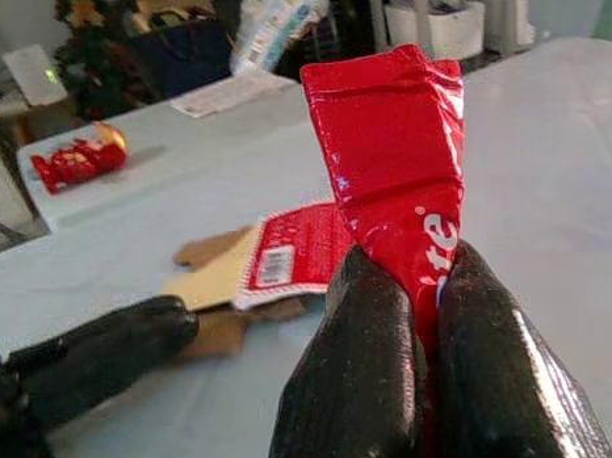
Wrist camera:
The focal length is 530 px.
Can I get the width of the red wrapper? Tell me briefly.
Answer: About 2.2 cm.
